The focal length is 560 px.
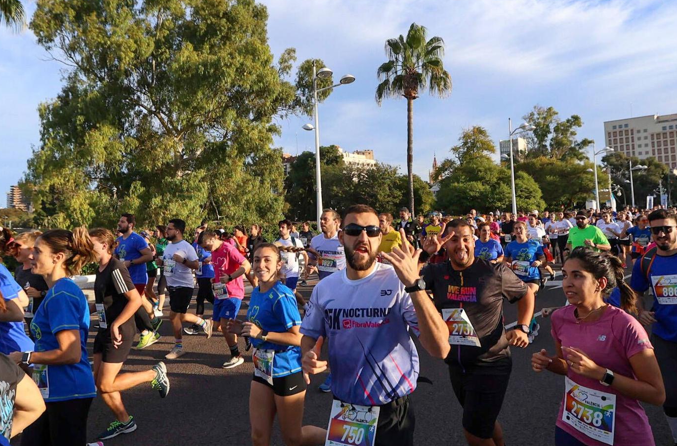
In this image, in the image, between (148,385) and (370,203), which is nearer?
(148,385)

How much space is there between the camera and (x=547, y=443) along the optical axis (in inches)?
191

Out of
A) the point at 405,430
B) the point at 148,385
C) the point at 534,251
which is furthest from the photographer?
the point at 534,251

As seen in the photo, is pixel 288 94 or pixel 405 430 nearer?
pixel 405 430

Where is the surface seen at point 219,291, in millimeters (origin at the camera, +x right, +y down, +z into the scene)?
(-1683, 967, 7763)

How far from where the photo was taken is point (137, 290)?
16.4 ft

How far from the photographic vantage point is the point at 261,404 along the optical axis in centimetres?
370

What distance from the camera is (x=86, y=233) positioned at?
12.9 feet

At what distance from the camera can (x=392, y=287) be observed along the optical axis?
2911 mm

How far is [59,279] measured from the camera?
3.52 m

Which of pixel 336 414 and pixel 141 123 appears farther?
pixel 141 123

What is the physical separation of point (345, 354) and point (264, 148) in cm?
1992

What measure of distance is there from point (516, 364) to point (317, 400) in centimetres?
275

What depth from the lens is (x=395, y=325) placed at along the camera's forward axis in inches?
113

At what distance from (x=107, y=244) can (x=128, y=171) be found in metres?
17.1

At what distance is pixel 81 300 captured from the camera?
3.40 meters

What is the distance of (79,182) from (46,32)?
591 cm

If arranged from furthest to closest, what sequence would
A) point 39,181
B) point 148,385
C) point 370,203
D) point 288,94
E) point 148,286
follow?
1. point 370,203
2. point 288,94
3. point 39,181
4. point 148,286
5. point 148,385

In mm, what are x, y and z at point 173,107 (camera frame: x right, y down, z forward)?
(-6181, -4324, 20241)

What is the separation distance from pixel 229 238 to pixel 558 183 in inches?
2084

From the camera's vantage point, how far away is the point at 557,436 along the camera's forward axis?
10.2ft

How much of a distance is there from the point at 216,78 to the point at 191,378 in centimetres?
1520

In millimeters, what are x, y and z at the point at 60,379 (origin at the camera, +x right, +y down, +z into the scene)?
(-1689, 951, 3286)
